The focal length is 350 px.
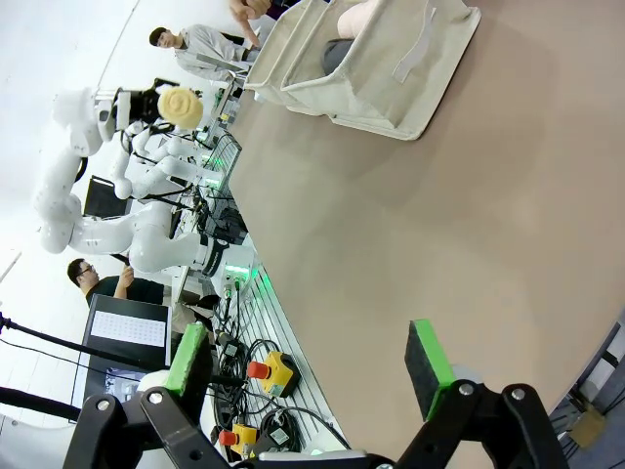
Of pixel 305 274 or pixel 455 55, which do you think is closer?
pixel 455 55

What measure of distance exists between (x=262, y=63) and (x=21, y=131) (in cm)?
461.0

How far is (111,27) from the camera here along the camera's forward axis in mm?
3392

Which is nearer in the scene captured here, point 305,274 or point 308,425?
point 305,274

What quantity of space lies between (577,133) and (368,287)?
282 mm

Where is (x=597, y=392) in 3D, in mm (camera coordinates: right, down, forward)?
(752, 399, 656)

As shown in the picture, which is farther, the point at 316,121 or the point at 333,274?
the point at 316,121

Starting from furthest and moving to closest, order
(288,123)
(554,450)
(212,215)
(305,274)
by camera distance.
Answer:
(212,215)
(288,123)
(305,274)
(554,450)

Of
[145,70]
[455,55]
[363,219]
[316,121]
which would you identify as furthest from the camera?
[145,70]

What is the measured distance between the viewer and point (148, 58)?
3.745 meters

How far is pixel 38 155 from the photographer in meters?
3.576

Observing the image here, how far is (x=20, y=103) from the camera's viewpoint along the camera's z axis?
324.1cm

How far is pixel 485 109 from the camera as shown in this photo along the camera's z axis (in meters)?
0.328

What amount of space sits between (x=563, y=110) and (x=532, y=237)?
0.401 feet

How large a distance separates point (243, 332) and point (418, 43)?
0.923 meters

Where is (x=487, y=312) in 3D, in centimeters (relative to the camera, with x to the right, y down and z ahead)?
(14.7, 5.9, 27.0)

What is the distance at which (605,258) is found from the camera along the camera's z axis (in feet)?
0.627

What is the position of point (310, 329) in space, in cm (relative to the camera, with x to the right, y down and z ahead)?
(-0.5, 12.6, 49.4)

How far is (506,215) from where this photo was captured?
28.0 cm

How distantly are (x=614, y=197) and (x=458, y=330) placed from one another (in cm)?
17.5

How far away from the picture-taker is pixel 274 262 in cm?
66.8

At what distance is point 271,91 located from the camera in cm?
67.1

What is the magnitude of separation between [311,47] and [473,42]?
0.304m
